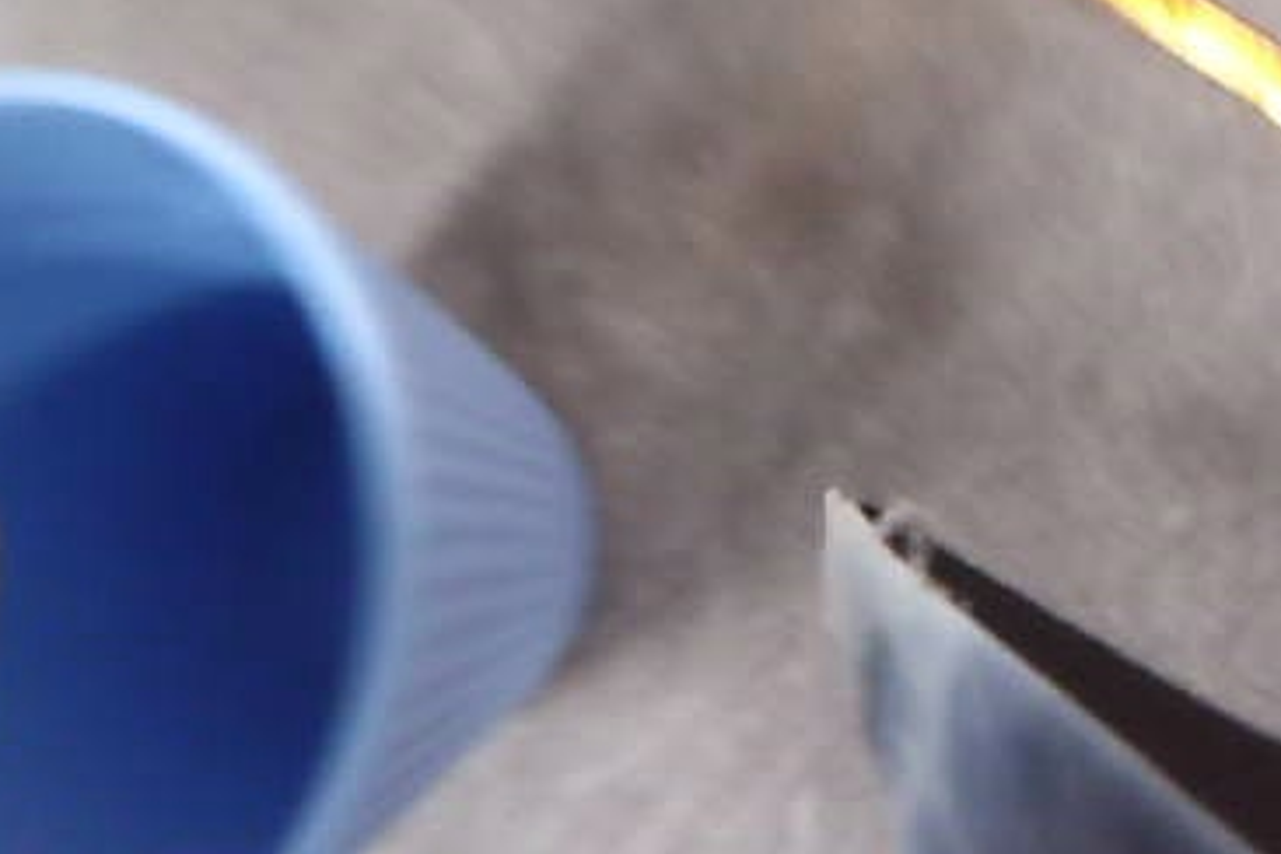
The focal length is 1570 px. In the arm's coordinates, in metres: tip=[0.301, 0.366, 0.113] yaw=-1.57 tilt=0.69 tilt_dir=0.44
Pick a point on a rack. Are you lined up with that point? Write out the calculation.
Rack: at (1184, 19)
Going straight down, the gripper lands at: (453, 615)
Offset right in the picture ≈ 0.069 m
Offset up in the picture ≈ 0.077 m
Picture right, in the arm's axes = (cos(yaw), sin(yaw)) = (cos(-1.57), sin(-1.57)) = (0.001, -1.000)
Picture up, in the arm's axes = (-sin(yaw), cos(yaw)) = (1.000, 0.001)
Move = offset right × picture right + offset up × picture up = 0.069 × (0.001, -1.000) + 0.077 × (1.000, 0.001) = (0.077, -0.069) m
Goal = tip + move = (0.301, 0.366) + (0.077, -0.069) = (0.378, 0.297) m
Length of the move = √(0.077² + (-0.069)²) = 0.103 m
Lined up (within 0.02 m)? 0.103 ≥ 0.02, so no
